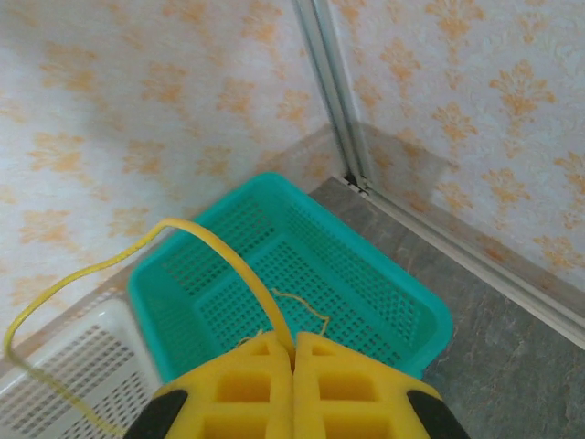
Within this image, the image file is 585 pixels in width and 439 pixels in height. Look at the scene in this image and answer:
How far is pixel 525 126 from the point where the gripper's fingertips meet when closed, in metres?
0.342

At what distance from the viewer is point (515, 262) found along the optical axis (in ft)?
1.548

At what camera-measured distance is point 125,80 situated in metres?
0.396

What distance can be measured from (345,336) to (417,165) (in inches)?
10.24

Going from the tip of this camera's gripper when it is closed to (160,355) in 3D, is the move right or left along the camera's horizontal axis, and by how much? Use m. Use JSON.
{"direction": "left", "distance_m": 0.151}

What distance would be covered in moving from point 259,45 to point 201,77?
8.7 cm

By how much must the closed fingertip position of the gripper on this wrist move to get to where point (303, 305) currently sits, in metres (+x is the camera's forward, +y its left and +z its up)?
(0.398, -0.010, -0.088)

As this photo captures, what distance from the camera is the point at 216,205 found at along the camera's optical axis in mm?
528

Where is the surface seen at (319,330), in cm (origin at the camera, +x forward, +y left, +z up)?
(46.2, -3.0, -14.8)

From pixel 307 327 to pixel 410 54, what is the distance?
1.152 ft

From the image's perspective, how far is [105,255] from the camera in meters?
0.488

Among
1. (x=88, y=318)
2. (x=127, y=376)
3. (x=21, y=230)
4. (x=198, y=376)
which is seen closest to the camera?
(x=198, y=376)

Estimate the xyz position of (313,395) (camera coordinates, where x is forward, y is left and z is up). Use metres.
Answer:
(0.063, -0.003, -0.032)

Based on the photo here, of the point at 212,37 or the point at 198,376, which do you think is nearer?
the point at 198,376

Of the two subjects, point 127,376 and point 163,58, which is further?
point 127,376

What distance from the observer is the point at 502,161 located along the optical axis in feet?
1.248

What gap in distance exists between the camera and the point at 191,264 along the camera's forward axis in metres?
0.532

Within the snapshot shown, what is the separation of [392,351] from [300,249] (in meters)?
0.205

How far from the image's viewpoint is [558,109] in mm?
296

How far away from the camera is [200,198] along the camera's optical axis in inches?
20.76

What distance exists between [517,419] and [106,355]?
1.651ft

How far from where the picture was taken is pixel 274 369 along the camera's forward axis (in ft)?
0.235

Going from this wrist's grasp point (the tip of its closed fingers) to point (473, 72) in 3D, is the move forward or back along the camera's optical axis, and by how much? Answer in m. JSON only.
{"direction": "forward", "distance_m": 0.245}

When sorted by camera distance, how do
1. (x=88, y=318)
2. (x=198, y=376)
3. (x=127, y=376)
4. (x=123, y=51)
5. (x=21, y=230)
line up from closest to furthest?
(x=198, y=376)
(x=123, y=51)
(x=21, y=230)
(x=88, y=318)
(x=127, y=376)

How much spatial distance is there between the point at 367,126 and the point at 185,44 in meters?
0.287

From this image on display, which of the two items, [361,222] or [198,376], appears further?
[361,222]

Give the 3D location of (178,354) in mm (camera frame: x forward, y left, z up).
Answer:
(418, 138, -162)
